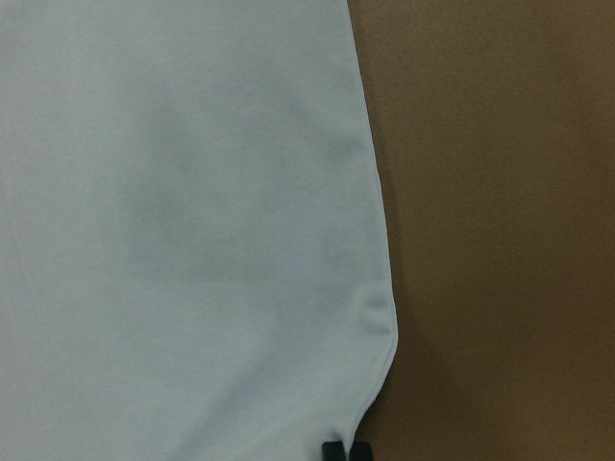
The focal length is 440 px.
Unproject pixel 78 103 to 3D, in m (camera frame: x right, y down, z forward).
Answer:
(-0.121, -0.066, 0.233)

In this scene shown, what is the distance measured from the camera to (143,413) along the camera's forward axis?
0.713ft

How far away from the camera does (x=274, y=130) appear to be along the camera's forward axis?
0.711 ft

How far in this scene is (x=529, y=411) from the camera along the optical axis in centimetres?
19.3

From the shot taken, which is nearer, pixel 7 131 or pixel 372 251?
pixel 372 251

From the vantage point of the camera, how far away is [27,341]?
0.751ft

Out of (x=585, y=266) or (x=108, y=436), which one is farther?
(x=108, y=436)

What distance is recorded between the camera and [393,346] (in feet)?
0.662

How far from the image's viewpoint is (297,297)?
0.690 ft

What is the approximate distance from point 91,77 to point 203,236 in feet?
0.344

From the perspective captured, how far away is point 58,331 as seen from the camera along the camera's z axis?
227 millimetres

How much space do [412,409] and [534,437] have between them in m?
0.053

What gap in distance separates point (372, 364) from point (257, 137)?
0.394ft

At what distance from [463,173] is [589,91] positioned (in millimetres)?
66

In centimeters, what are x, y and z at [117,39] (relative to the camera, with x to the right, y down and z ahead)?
(-10.0, -9.9, 23.2)

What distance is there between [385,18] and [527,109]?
3.10 inches

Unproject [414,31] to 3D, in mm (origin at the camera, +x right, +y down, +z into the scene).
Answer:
(50, -94, 212)

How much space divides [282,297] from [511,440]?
0.391 ft

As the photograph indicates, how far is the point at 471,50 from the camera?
0.207 m

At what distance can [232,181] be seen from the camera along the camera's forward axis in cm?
21.8
